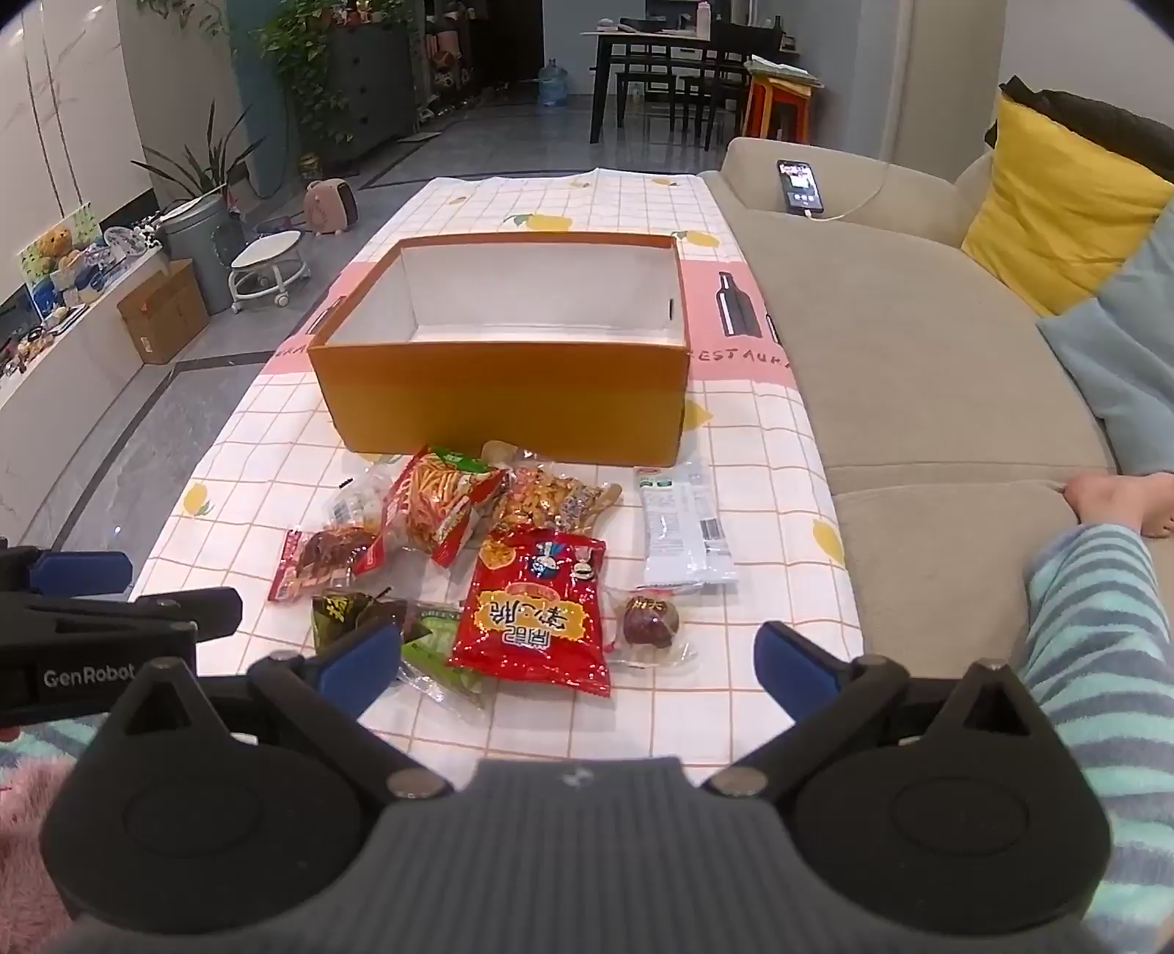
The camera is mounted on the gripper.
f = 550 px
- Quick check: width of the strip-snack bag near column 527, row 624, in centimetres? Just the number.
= 7.7
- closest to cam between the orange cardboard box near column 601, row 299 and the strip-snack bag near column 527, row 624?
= strip-snack bag
